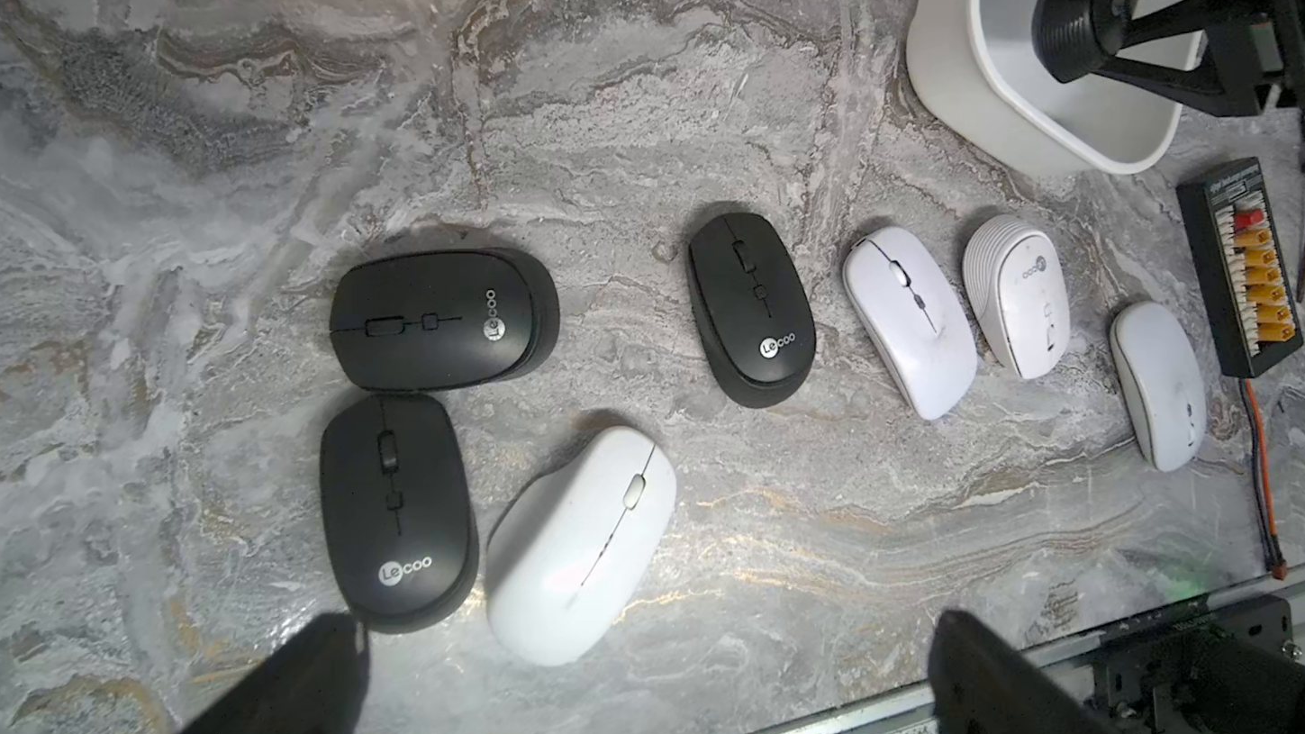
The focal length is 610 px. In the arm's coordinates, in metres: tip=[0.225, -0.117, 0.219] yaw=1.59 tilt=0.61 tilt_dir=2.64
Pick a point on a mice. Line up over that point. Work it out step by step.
Mice: at (749, 311)
Going straight down, the gripper lands at: (508, 447)
Offset right in the picture ≈ 0.115 m
Offset up in the picture ≈ 0.062 m
Picture right, in the arm's axes = (cos(yaw), sin(yaw)) = (cos(1.59), sin(1.59)) = (-0.019, 1.000)
Picture up, in the arm's axes = (-sin(yaw), cos(yaw)) = (-1.000, -0.019)
Move = offset right · picture right + offset up · picture up = 0.115 · (-0.019, 1.000) + 0.062 · (-1.000, -0.019) = (-0.064, 0.114) m
Goal = tip + move = (0.225, -0.117) + (-0.064, 0.114) = (0.161, -0.003) m
Length of the move = √((-0.064)² + 0.114²) = 0.131 m
Lined up to begin with (within 0.02 m)? 0.131 ≥ 0.02, so no
